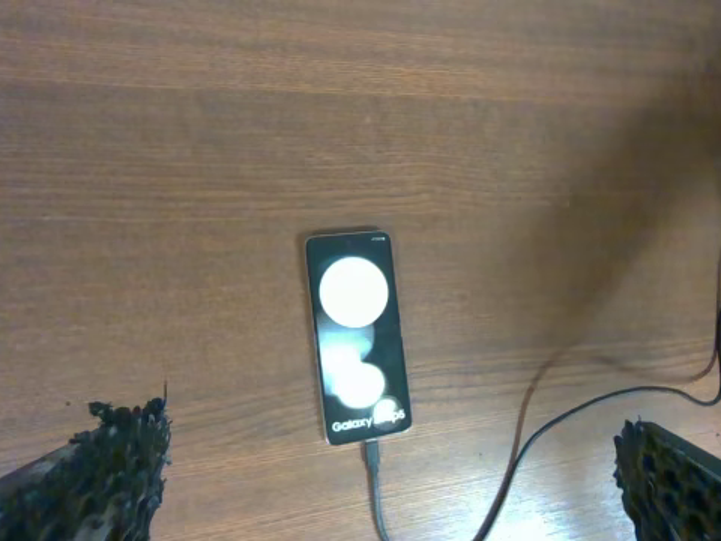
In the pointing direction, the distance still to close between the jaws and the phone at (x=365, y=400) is 23 centimeters.
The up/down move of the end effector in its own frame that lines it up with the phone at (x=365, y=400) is 19 centimeters down.
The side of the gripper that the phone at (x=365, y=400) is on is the left.
